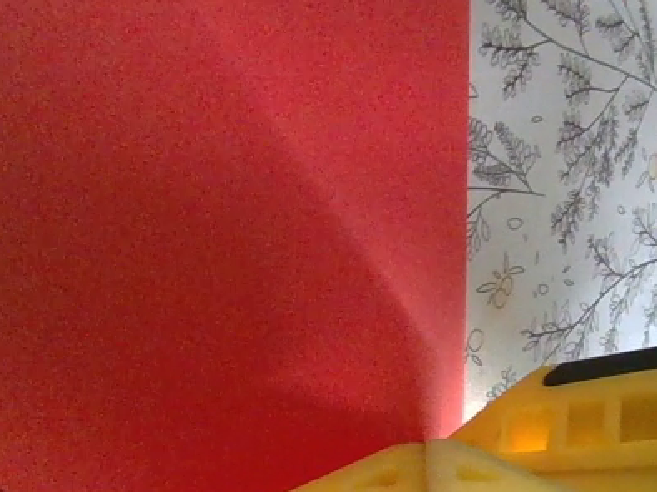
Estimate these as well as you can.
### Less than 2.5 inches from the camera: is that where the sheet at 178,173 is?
no

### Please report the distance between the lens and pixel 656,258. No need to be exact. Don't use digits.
nine inches

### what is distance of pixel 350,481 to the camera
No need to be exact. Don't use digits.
three inches

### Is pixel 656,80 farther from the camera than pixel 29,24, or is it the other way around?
pixel 656,80

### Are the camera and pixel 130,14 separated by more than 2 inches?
yes

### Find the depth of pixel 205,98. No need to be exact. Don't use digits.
four inches

